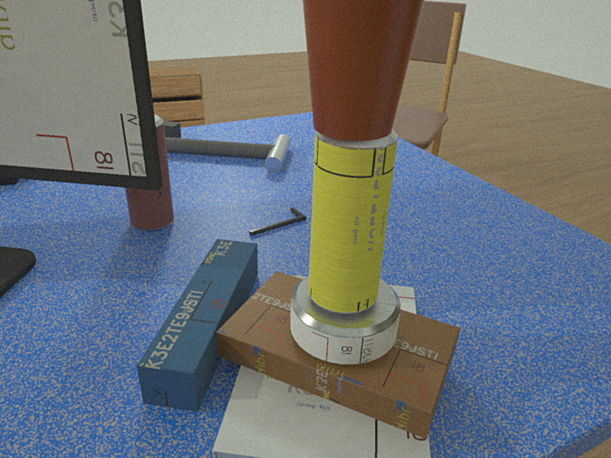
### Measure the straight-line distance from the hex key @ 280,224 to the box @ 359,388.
approximately 30.7 centimeters

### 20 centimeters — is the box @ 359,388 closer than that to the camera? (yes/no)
no

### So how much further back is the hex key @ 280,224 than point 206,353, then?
approximately 24.6 centimeters

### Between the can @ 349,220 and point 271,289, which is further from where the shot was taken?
point 271,289

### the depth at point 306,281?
approximately 40.1 centimeters

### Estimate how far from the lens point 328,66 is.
approximately 27.8 centimeters

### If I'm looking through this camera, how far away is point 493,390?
approximately 40.5 centimeters

